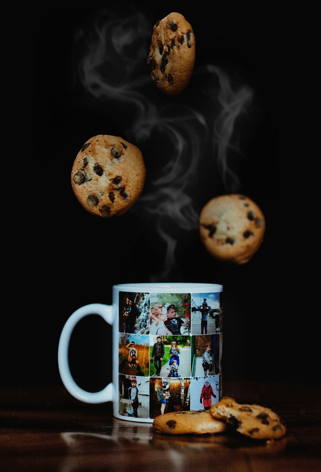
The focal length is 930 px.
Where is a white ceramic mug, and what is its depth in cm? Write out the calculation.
Pixel: (151, 356)
Edges: (69, 392), (222, 316)
Size in the image = √((222 − 69)² + (392 − 316)²) = 171 px
Real size ≈ 12.3 cm
Depth = focal length × real size ÷ size in the image = 930 × 12.3 ÷ 171 = 66.9 cm
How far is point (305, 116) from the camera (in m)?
0.82
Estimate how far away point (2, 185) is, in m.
0.83
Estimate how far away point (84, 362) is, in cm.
83.0
